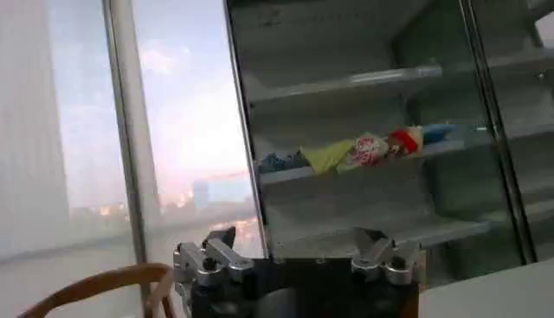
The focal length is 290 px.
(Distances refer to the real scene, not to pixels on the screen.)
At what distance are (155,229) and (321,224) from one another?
931 millimetres

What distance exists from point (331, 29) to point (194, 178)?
1.112 meters

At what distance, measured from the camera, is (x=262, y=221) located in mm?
986

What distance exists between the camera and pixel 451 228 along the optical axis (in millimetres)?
1192

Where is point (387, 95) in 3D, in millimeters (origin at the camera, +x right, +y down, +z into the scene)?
(559, -344, 1455)

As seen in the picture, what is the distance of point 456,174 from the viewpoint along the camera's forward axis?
132.3 centimetres

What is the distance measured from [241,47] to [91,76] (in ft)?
3.068

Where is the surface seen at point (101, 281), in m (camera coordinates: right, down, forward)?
(-0.853, 0.575, 1.370)

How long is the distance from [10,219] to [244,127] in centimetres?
150.7

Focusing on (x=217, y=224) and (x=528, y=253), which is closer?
(x=528, y=253)

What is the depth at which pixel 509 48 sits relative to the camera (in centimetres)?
155.5

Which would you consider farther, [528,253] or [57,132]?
[57,132]

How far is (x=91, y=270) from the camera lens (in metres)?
1.573

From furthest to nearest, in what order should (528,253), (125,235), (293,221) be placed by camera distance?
(125,235) → (293,221) → (528,253)

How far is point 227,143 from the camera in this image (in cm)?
168.1

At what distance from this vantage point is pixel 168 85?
5.590 ft

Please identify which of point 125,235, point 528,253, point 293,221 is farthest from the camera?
point 125,235

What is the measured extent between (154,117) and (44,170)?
2.200 feet

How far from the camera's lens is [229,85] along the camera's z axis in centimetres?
172.5

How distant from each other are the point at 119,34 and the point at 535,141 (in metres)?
2.529

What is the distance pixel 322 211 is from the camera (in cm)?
147.3

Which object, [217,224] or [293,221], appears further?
[217,224]

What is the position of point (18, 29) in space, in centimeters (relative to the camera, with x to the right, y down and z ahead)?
(-151.1, -77.5, 166.0)
